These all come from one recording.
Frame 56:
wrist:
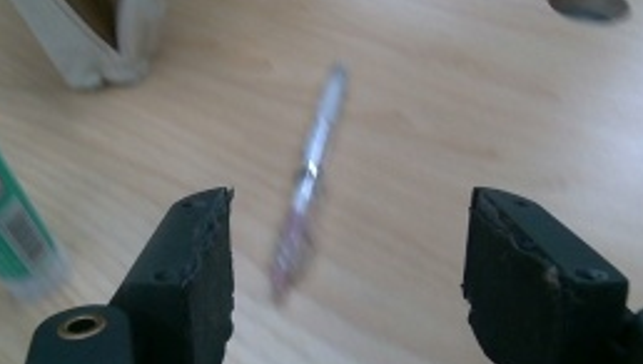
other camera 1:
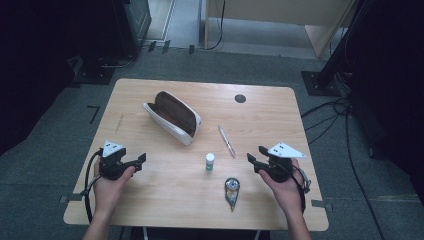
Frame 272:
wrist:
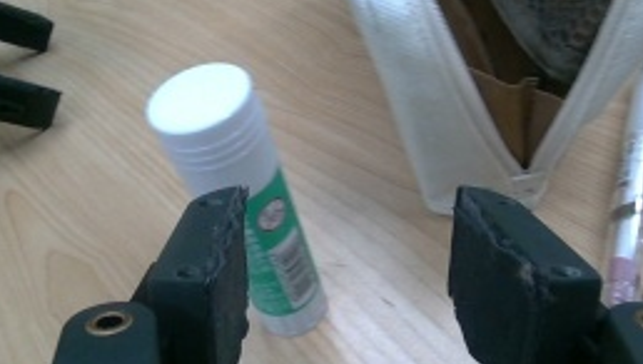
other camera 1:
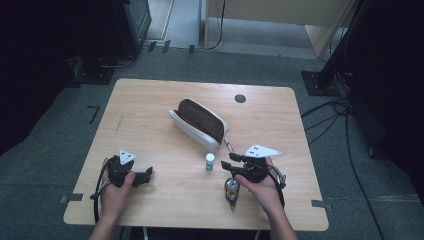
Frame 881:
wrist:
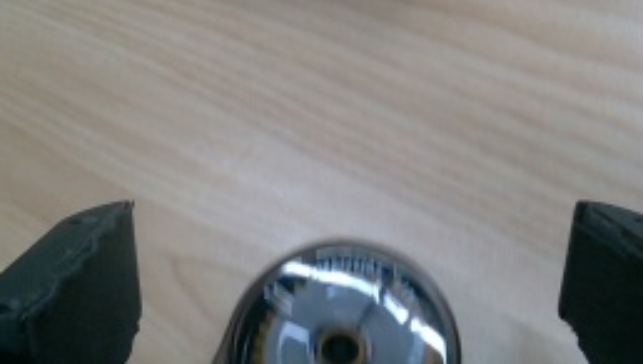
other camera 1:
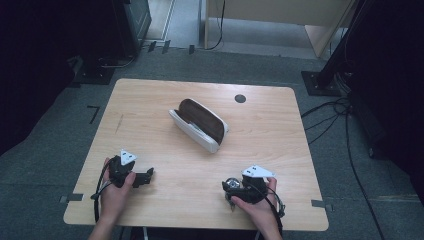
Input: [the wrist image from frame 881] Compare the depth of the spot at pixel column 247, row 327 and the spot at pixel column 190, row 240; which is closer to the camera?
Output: the spot at pixel column 247, row 327
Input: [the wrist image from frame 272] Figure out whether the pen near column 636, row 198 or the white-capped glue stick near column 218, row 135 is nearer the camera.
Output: the white-capped glue stick
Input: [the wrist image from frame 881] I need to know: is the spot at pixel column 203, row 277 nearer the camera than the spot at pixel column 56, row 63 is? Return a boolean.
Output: true
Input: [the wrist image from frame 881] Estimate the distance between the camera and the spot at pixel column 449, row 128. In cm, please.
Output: 15.2 cm
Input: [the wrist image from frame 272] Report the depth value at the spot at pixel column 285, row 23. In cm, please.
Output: 32.7 cm
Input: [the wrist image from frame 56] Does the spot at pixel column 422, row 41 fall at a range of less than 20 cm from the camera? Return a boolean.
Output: false
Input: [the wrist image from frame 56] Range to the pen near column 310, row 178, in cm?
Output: 25.3 cm
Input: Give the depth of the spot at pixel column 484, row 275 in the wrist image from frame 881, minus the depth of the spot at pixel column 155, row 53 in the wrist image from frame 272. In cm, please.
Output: -20.5 cm
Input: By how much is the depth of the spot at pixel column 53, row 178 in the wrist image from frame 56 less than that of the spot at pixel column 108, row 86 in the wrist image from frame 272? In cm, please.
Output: 6.5 cm
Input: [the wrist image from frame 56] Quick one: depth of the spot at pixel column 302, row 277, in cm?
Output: 21.6 cm
